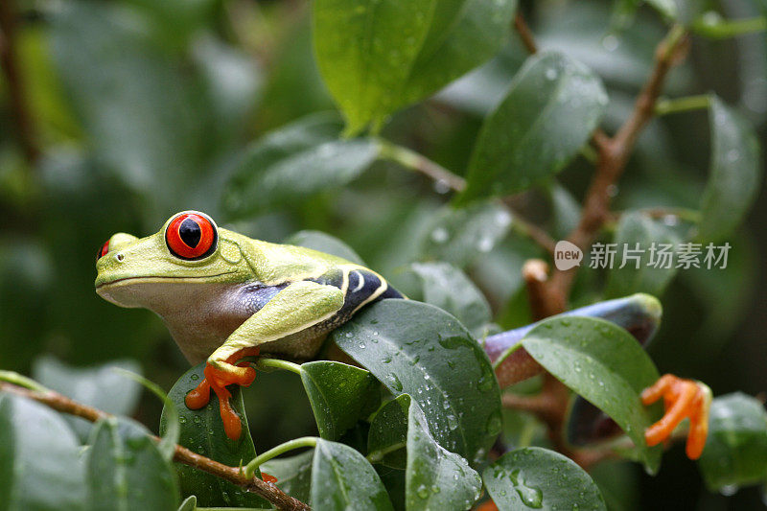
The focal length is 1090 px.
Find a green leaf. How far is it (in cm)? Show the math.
Position in the image: (429, 369)
Endpoints: (364, 308), (497, 434)
Apparent size = √((497 − 364)² + (434 − 308)²) = 183 px
Real size ≈ 2.0 cm
Distance from the camera = focal length × real size ÷ apparent size = 1090 × 2.0 ÷ 183 = 11.9 cm
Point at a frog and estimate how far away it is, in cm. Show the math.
Position in the image: (296, 311)
Endpoints: (100, 267), (704, 397)
Apparent size = √((704 − 100)² + (397 − 267)²) = 618 px
Real size ≈ 6.6 cm
Distance from the camera = focal length × real size ÷ apparent size = 1090 × 6.6 ÷ 618 = 11.6 cm
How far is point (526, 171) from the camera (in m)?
0.149
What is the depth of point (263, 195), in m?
0.168
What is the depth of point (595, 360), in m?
0.125
